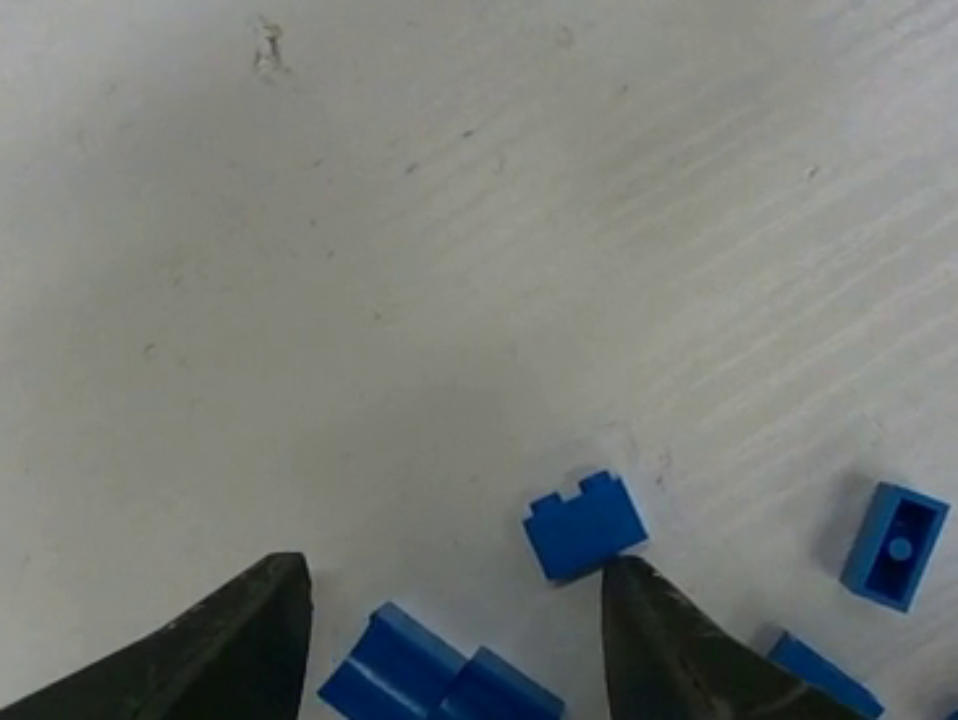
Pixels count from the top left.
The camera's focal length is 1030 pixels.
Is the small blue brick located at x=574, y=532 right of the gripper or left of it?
right
